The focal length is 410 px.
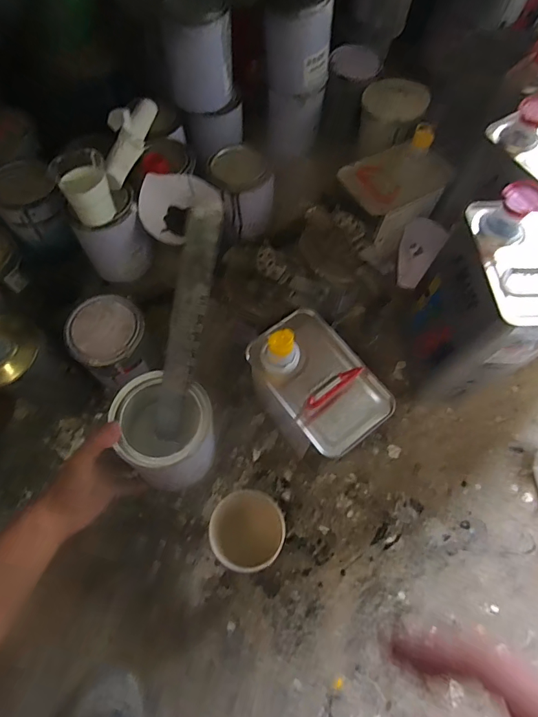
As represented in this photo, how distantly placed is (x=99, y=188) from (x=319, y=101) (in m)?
0.449

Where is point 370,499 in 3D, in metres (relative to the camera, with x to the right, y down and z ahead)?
(0.144, 0.201, 0.602)

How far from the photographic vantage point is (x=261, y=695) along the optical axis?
20.49 inches

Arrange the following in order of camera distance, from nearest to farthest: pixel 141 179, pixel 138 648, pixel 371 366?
pixel 138 648 → pixel 141 179 → pixel 371 366

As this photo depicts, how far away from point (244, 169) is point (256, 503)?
0.488 m

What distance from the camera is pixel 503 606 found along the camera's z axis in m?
0.565

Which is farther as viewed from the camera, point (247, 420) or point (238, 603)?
point (247, 420)

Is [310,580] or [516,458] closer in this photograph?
[310,580]

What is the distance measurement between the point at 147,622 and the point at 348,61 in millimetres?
942

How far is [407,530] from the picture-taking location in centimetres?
58.9

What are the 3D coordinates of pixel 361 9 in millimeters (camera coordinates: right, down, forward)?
(164, -625, 709)

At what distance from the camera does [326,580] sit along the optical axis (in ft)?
1.864

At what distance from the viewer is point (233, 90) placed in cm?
67.2

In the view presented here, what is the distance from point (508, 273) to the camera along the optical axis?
45.4 centimetres

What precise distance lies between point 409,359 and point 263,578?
1.218 feet

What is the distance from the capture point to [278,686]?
0.525 meters

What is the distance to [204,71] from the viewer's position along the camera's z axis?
60.3cm

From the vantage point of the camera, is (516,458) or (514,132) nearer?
(514,132)

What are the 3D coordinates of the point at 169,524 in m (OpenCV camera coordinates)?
(-0.142, 0.234, 0.585)

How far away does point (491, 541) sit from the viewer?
1.943 feet

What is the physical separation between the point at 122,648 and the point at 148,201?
1.990 ft

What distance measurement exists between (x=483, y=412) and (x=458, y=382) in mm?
93

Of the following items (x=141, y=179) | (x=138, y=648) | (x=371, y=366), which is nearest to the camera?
(x=138, y=648)
